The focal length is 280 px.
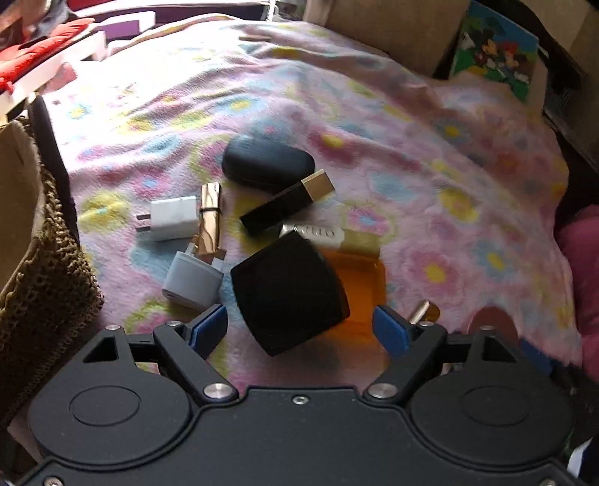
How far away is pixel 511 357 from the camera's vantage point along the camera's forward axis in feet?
0.22

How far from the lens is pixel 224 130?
11.28 inches

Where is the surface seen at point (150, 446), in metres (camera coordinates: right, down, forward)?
(-0.030, 0.040, 0.038)

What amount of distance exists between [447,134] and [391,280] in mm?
385

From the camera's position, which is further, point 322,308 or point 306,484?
point 322,308

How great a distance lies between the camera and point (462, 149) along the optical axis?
44.8 cm

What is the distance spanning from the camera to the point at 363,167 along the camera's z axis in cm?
30.1

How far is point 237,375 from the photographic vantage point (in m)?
0.18

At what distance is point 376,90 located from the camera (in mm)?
448

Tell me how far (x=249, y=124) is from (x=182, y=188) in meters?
0.11

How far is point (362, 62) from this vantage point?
0.45 metres

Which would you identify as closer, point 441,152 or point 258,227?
point 258,227

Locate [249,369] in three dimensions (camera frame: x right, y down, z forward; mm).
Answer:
(-37, 87, 180)

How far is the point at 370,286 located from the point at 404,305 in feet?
0.12

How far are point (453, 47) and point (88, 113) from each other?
2.841ft

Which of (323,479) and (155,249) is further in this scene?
(155,249)

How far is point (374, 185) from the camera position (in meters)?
0.29

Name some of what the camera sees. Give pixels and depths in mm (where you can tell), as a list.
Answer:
- black square-lidded case (288, 292): 128 mm
- gold tube (210, 219): 219 mm
- dark oval case (268, 165): 243 mm
- woven basket (45, 284)
- white plug (170, 219): 208 mm
- orange bottle (361, 277): 223 mm
